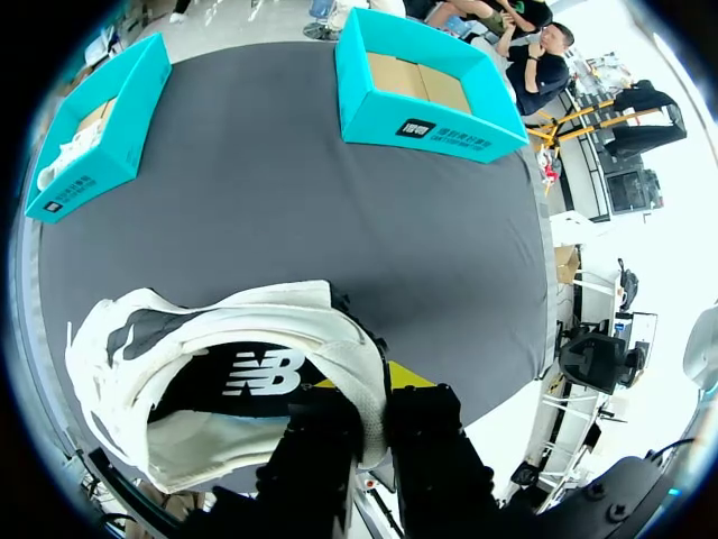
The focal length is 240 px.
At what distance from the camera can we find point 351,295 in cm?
37.3

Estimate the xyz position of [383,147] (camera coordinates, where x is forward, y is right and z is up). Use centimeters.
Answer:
(39.1, 1.2, 23.8)

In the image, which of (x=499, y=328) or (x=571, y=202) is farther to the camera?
(x=571, y=202)

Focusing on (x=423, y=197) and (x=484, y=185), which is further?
(x=484, y=185)

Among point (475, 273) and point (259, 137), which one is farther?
point (475, 273)

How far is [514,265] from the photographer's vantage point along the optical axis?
0.530 meters

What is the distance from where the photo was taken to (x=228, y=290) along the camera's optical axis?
11.85 inches

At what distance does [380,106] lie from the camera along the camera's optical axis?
0.272 meters

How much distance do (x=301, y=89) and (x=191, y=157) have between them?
0.239m

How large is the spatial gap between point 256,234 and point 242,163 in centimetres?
12.3

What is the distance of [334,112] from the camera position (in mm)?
355

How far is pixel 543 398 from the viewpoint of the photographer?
1988 millimetres

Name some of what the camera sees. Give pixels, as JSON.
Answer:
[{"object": "shoe", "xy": [224, 381]}]

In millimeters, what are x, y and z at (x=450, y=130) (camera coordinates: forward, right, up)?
(348, 132, 259)

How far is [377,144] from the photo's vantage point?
38.6 centimetres

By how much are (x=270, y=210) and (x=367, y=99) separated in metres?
0.215

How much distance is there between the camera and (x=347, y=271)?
0.369 metres

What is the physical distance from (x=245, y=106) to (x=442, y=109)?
0.341 m
